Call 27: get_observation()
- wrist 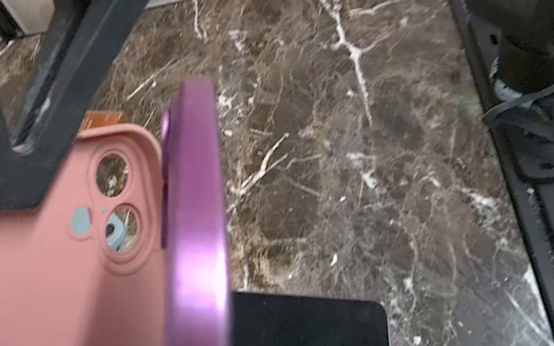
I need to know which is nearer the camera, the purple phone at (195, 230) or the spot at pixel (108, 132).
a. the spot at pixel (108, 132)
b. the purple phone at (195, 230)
b. the purple phone at (195, 230)
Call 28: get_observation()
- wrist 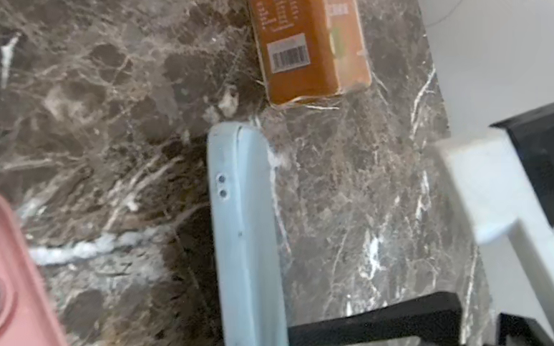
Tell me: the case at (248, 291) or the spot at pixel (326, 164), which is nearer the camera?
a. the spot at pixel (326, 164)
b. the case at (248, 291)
b. the case at (248, 291)
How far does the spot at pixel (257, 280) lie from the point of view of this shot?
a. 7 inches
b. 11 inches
a. 7 inches
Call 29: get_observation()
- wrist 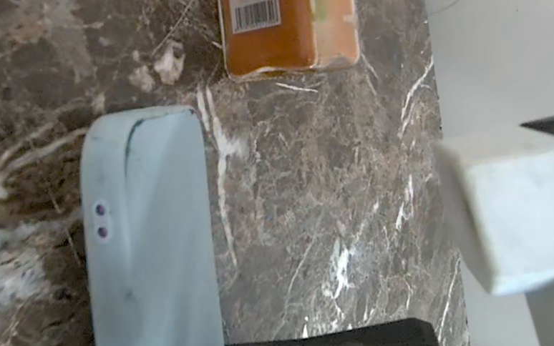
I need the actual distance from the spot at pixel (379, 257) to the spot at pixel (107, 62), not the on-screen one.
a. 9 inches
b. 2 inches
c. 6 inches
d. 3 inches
a. 9 inches
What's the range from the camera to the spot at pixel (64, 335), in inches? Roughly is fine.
5 inches
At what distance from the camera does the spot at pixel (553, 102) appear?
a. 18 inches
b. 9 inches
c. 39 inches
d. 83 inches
a. 18 inches
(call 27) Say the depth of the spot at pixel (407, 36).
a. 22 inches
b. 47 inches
a. 22 inches
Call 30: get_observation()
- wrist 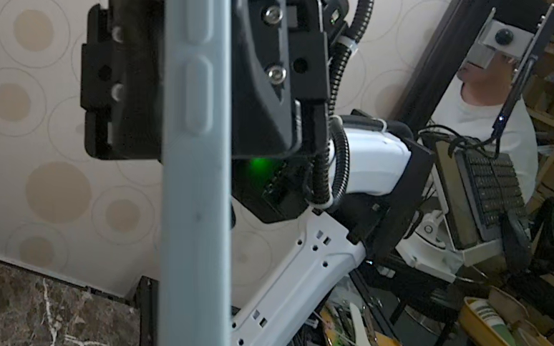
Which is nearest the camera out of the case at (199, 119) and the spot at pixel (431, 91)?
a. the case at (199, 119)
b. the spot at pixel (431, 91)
a. the case at (199, 119)
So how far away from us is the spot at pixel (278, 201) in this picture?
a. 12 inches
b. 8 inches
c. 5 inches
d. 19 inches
a. 12 inches
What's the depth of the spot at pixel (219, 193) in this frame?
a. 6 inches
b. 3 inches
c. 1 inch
b. 3 inches
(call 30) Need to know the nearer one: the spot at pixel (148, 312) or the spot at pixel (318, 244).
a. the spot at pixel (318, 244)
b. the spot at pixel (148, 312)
a. the spot at pixel (318, 244)
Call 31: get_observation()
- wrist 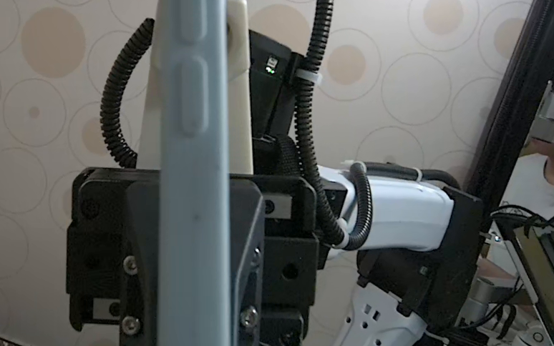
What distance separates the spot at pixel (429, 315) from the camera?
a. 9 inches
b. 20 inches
b. 20 inches
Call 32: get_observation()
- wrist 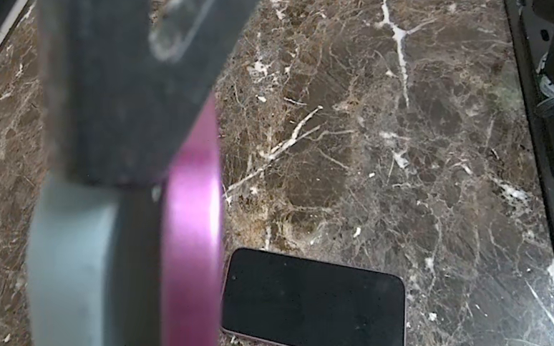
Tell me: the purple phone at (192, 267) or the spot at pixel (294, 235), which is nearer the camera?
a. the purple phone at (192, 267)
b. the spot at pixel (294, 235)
a. the purple phone at (192, 267)
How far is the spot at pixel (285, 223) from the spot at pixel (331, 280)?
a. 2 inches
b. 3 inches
b. 3 inches
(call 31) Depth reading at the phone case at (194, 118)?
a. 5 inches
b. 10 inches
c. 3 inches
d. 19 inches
c. 3 inches
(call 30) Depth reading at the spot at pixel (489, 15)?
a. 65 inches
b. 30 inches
b. 30 inches
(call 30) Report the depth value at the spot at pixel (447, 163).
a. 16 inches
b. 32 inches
b. 32 inches
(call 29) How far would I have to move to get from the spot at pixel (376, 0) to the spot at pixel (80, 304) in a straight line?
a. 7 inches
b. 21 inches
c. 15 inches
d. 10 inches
d. 10 inches
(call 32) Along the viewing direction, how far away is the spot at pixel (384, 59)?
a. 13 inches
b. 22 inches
b. 22 inches
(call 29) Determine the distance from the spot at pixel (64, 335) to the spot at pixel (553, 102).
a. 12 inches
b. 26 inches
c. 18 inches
c. 18 inches
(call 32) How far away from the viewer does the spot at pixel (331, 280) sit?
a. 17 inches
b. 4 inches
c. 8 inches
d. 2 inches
a. 17 inches
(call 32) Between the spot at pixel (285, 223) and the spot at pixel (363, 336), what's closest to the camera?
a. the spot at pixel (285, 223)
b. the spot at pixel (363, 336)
b. the spot at pixel (363, 336)
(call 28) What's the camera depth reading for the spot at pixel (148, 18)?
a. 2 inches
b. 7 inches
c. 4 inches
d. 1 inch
b. 7 inches
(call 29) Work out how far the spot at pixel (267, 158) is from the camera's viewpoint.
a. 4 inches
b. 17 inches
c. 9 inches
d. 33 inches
c. 9 inches
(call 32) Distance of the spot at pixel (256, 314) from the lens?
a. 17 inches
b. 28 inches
a. 17 inches
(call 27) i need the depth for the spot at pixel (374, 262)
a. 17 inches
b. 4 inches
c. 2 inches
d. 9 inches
a. 17 inches
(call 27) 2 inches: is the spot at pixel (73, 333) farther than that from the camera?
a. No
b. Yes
b. Yes
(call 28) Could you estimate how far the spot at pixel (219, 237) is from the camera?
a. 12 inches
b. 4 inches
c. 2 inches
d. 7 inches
d. 7 inches
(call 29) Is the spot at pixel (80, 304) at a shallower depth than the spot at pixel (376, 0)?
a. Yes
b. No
a. Yes
